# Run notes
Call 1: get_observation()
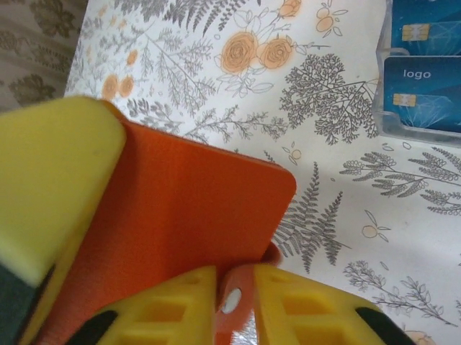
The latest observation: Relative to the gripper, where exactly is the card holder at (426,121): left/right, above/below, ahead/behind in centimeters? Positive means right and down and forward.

[+10.7, -3.2, +8.2]

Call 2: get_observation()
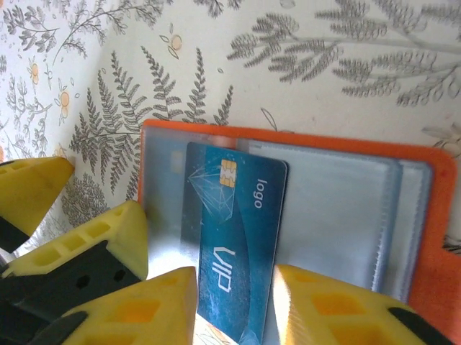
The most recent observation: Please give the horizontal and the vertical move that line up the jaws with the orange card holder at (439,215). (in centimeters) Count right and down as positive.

[+6.5, -2.2]

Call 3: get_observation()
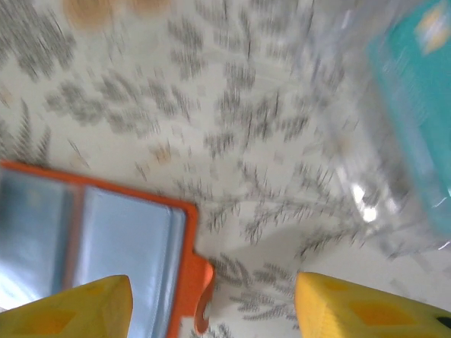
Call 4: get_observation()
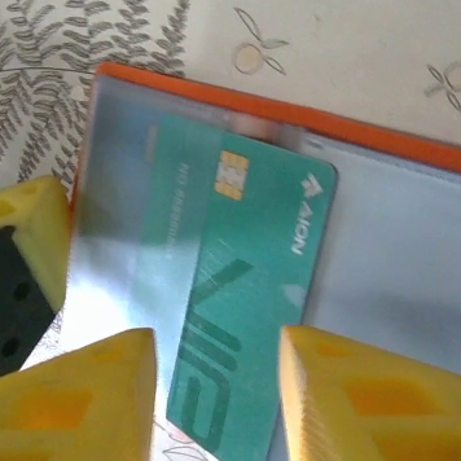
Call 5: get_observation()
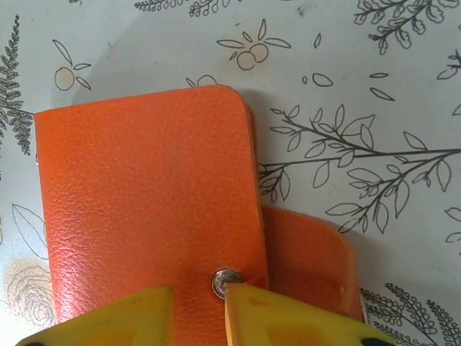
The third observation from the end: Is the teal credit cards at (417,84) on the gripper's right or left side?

right

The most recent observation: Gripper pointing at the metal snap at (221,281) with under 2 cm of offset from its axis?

yes

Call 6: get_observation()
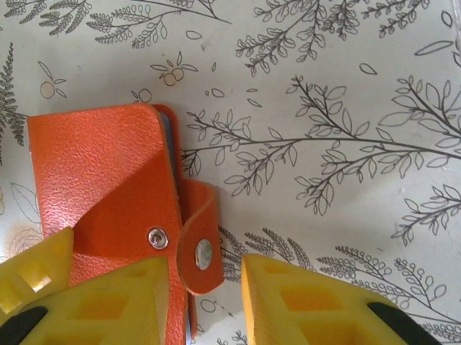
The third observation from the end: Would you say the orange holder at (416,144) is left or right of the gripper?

right

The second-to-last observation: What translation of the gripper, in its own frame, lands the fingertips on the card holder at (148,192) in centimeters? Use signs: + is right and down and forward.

[-1.4, -2.4, +1.5]

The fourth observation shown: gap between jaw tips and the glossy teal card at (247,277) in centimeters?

4.3

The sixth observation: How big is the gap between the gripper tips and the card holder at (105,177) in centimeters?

5.4

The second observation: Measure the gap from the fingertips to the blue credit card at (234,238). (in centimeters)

3.3

